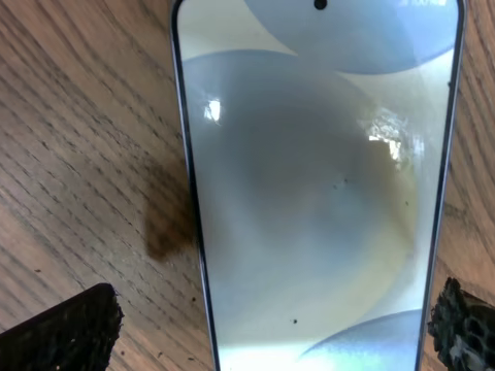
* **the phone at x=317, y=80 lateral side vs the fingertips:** Right.
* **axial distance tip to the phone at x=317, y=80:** 23mm.
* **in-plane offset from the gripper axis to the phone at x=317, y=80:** 10mm right and 58mm up.
